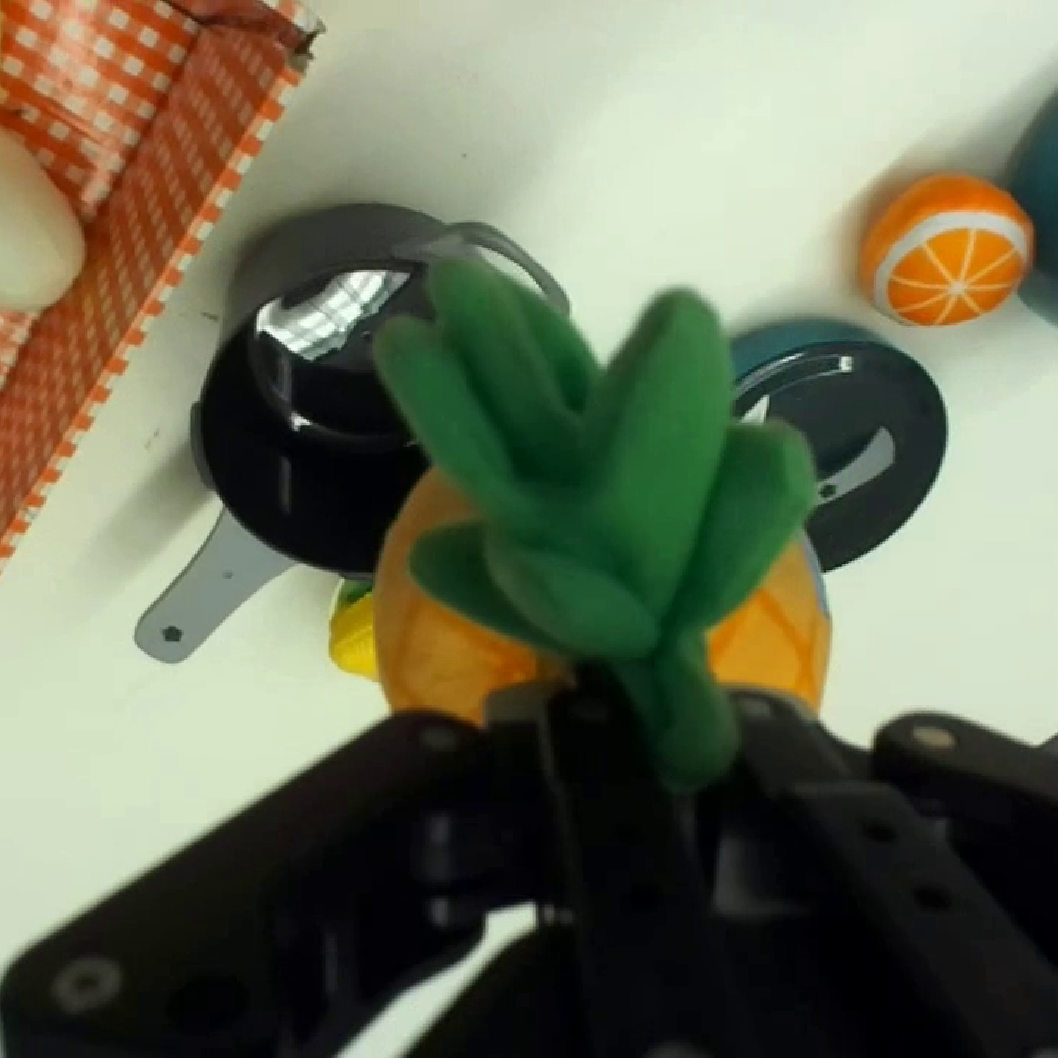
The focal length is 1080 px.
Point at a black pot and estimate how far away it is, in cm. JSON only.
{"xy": [307, 453], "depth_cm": 38.7}
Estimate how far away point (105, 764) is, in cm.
52.3
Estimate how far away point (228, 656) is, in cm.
49.5
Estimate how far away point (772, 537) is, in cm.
13.6
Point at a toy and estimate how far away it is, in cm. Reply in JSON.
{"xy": [947, 254], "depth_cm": 39.1}
